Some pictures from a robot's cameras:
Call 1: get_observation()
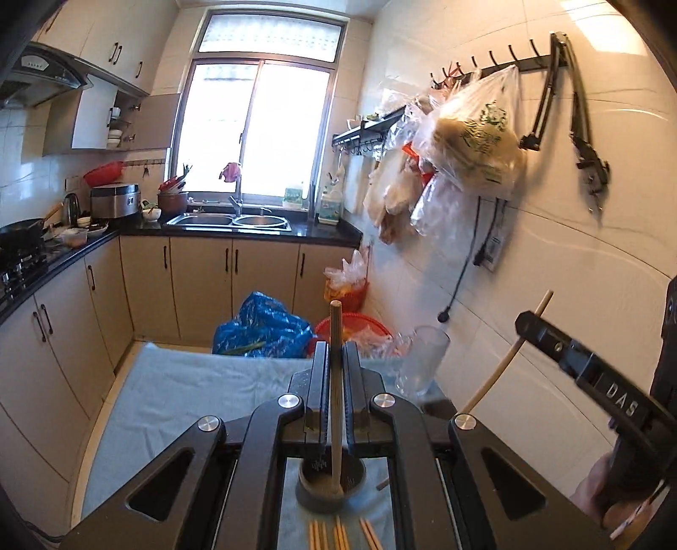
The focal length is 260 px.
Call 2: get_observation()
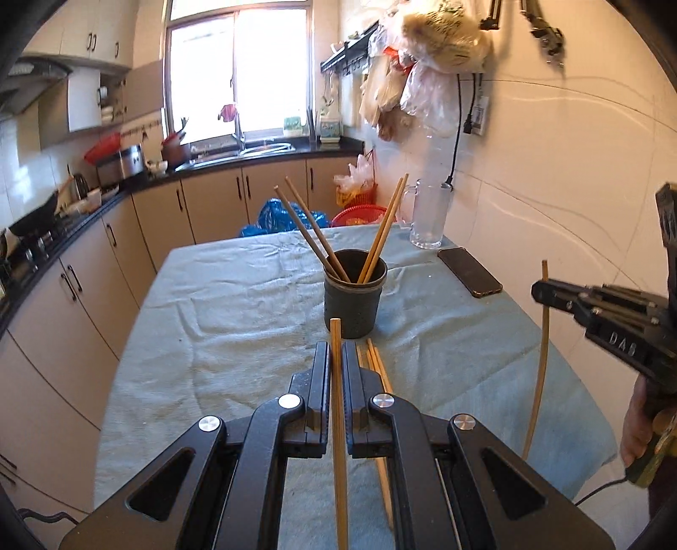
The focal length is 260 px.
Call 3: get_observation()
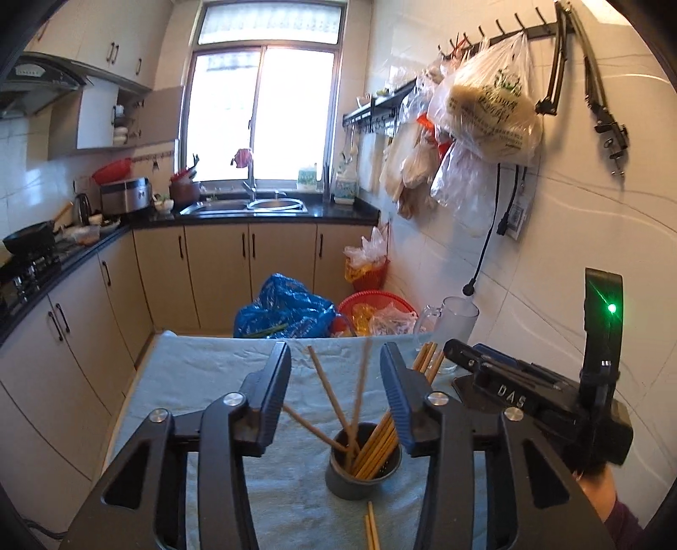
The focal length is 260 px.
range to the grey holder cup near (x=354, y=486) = 23 cm.
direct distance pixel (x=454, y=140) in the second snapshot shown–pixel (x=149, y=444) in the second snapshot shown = 97 cm.
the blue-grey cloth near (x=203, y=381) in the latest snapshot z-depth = 41 cm.
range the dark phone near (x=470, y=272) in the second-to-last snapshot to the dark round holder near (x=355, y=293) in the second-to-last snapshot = 31 cm.
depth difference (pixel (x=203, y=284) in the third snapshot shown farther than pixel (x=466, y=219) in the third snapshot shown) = 76 cm.
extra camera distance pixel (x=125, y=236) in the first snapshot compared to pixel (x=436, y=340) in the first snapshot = 58 cm.
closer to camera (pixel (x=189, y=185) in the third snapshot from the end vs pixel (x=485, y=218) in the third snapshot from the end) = Pixel (x=485, y=218) in the third snapshot from the end.
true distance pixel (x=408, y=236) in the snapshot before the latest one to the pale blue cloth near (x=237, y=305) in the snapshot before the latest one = 44 cm.
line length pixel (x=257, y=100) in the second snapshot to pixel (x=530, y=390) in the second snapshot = 216 cm.
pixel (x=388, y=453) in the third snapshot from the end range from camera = 7 cm.
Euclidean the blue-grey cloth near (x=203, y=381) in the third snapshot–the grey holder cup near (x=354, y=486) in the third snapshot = 33 cm.
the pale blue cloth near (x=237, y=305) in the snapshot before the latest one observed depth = 41 cm.
